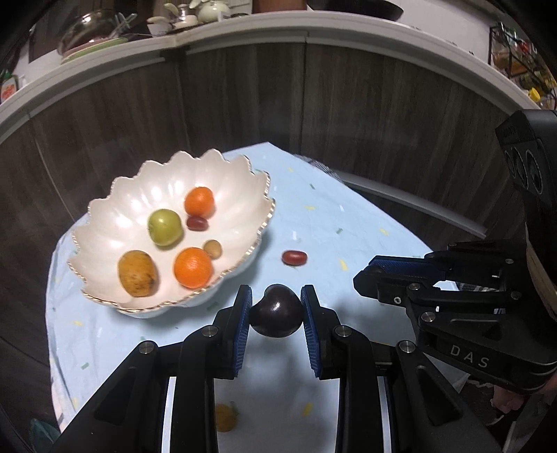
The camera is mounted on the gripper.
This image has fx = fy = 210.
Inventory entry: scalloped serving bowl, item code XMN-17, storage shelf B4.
If you stretched a string from the brown pear-like fruit seen at column 136, row 273 straight to the small yellow-brown fruit seen at column 225, row 417, how long would it be?
Around 166 millimeters

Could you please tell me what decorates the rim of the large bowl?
A gold-coloured trim

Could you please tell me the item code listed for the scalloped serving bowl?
The item code listed is XMN-17.

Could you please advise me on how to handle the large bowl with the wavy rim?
Lift it gently and keep it level so that its contents don't roll out.

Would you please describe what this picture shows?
A black gripper holds a small, dark, round item over a table with a light covering, where a large white bowl holds several fruit-like items, and another robotic device is visible on the right.

Tell me how far into the scene the white scalloped bowl seen at column 132, row 194 sits, measured from the camera.
Around 292 millimeters

Range to the small yellow-brown fruit seen at column 225, row 417?
Around 123 millimeters

